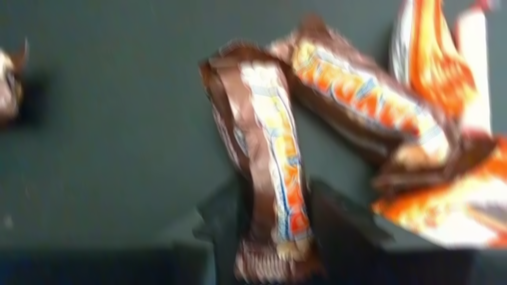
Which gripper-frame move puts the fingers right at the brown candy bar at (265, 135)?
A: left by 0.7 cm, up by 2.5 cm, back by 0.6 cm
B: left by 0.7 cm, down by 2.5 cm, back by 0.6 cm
A: left by 0.7 cm, up by 2.5 cm, back by 0.6 cm
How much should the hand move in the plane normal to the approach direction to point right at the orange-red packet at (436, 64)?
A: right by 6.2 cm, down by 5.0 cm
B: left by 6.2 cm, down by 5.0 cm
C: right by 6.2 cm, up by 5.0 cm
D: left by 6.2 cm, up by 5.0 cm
C: right by 6.2 cm, up by 5.0 cm
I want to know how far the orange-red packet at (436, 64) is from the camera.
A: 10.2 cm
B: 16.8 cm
A: 10.2 cm
